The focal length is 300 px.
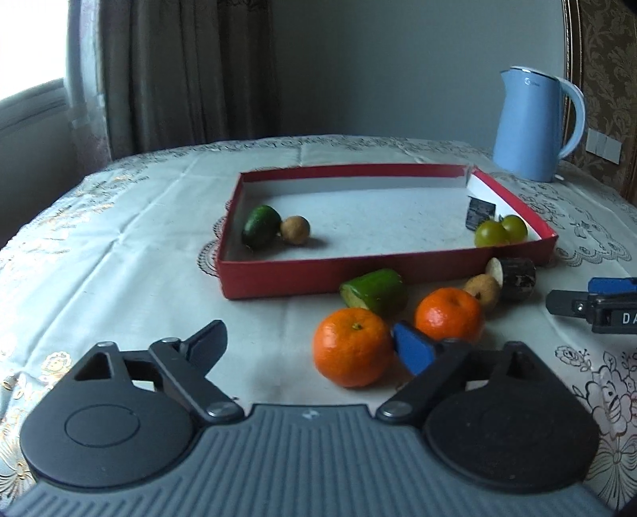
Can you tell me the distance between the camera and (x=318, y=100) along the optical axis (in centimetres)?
117.1

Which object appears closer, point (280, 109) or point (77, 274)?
point (77, 274)

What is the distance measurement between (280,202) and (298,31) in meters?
1.139

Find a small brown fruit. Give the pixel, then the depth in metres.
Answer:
(483, 290), 0.181 metres

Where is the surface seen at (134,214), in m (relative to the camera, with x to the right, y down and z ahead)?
(-0.228, -0.050, 0.333)

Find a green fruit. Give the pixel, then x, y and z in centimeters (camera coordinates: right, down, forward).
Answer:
(261, 227), at (-4.2, -2.1, 24.8)

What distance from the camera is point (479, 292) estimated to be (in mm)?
181

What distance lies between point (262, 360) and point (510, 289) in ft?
0.589

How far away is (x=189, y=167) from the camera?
1.574ft

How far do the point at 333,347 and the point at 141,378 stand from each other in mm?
88

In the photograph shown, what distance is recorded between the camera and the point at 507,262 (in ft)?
0.615

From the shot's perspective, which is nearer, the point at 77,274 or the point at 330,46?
the point at 77,274

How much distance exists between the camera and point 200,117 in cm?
85.7

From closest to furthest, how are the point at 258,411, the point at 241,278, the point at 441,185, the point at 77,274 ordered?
the point at 258,411, the point at 241,278, the point at 77,274, the point at 441,185

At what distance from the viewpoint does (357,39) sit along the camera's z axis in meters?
0.978

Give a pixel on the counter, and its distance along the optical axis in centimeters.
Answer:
(139,278), 22.7 centimeters

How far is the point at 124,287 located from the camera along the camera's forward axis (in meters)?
0.217

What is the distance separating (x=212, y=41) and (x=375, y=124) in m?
0.729

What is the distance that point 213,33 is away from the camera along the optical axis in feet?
2.486

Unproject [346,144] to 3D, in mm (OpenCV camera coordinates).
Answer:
(71, -221, 576)
